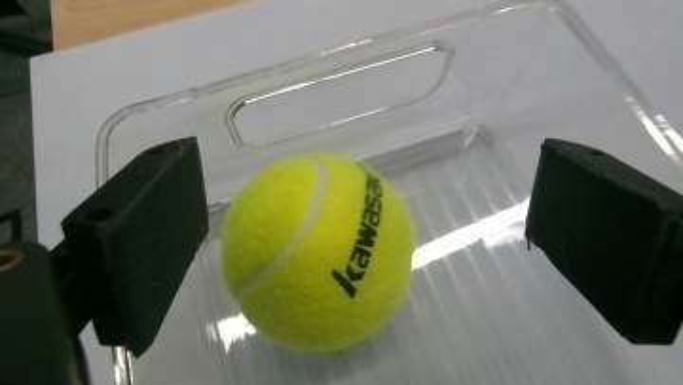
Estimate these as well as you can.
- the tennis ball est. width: 5.8 cm.
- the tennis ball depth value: 11.2 cm.
